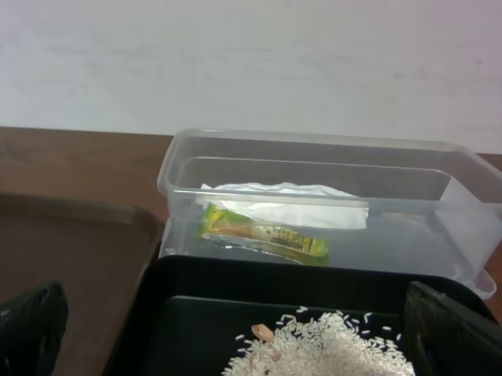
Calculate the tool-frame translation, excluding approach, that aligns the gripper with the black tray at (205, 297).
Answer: 22 mm left and 146 mm down
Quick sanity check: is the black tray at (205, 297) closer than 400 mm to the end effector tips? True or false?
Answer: true
